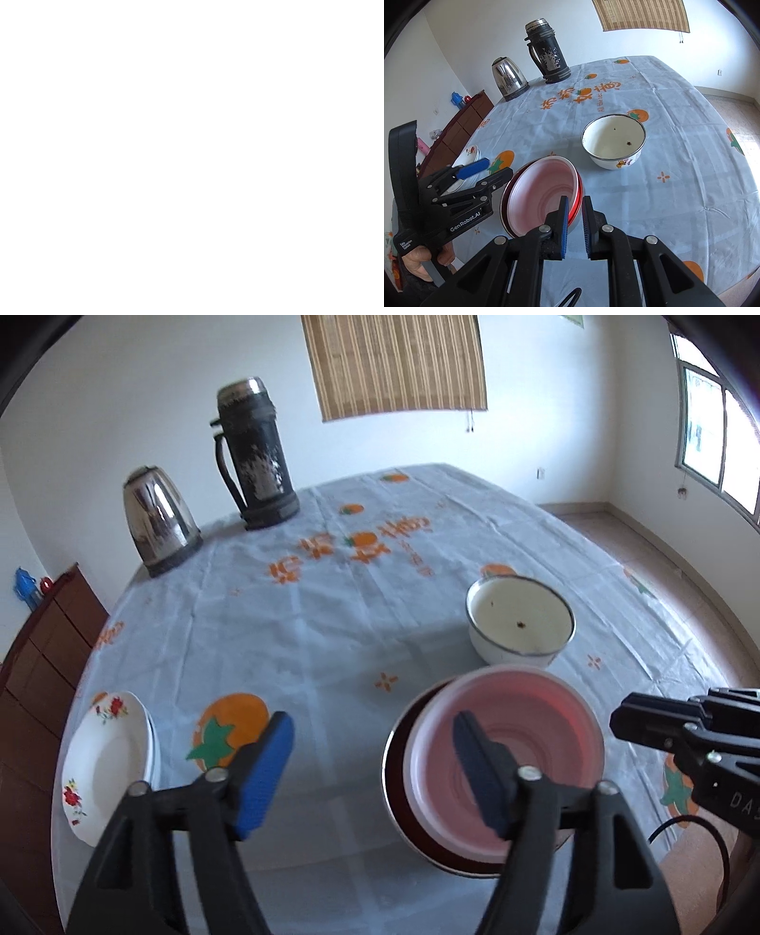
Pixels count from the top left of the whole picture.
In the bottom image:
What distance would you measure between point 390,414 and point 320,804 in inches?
79.00

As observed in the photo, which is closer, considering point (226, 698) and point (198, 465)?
point (226, 698)

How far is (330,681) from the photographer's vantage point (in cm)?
26.9

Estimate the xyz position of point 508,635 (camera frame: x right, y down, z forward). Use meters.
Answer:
(0.143, -0.007, 0.278)

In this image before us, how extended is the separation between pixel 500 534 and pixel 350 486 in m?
0.421

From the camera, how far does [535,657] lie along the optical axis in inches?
7.89

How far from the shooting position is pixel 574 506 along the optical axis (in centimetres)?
219.8

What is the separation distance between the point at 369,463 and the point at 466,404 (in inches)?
33.39

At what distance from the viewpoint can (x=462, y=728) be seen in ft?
0.348

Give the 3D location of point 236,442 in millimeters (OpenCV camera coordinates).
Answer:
(-261, -381, 418)

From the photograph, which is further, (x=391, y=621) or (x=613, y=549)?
(x=613, y=549)

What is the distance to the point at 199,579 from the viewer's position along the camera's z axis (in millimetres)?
457

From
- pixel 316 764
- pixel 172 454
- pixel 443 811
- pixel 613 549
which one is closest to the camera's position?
pixel 443 811

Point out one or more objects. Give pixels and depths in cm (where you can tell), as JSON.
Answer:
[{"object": "white enamel bowl", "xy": [520, 621], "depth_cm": 28.4}, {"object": "dark red bowl", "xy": [397, 773], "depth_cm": 14.9}, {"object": "steel kettle", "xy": [158, 525], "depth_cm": 46.7}, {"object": "pink bowl", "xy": [523, 744], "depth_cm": 16.4}, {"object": "orange-printed tablecloth", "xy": [331, 612], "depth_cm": 33.7}, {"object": "brown dresser", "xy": [42, 640]}]

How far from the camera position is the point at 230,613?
366 mm

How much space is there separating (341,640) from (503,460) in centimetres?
231.1

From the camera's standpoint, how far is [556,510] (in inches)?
86.61

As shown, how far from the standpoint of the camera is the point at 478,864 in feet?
0.344
